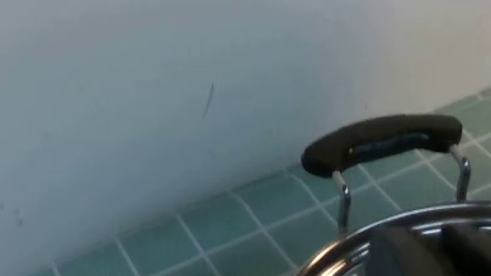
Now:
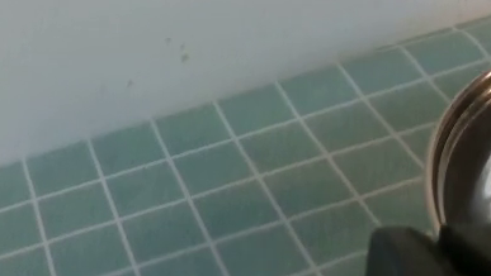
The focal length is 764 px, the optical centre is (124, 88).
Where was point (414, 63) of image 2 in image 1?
[249, 214]
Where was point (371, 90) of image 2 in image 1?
[210, 245]
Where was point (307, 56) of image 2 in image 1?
[146, 212]
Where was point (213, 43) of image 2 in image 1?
[47, 209]
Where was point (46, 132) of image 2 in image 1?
out of view
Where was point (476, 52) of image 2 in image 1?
[307, 199]
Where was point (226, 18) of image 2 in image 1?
[59, 183]
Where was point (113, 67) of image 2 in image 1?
out of view
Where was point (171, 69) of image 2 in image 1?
[3, 239]
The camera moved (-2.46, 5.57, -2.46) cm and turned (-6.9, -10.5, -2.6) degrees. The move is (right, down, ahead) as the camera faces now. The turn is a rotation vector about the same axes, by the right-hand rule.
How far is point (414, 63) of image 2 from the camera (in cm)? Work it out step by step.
Match in image 1: (249, 214)
Lens distortion: small
Corrected for the turn = (249, 214) rotated by (6.9, 10.5, 2.6) degrees = (392, 133)
Disparity in y = 133 - 63 = 70 px
Pixels from centre = 133 - 88 = 45 px
Depth = (focal length * move down - pixels from centre * move ahead) / disparity = (764 * 5.57 - 45 * (-2.46)) / 70 = (4255.48 - (-110.7)) / 70 = 4366.18 / 70 = 62.4 cm
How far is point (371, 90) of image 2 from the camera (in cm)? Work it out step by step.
Match in image 1: (210, 245)
Lens distortion: small
Corrected for the turn = (210, 245) rotated by (6.9, 10.5, 2.6) degrees = (348, 162)
Disparity in y = 162 - 90 = 72 px
Pixels from centre = 162 - 88 = 74 px
Depth = (focal length * move down - pixels from centre * move ahead) / disparity = (764 * 5.57 - 74 * (-2.46)) / 72 = (4255.48 - (-182.04)) / 72 = 4437.52 / 72 = 61.6 cm
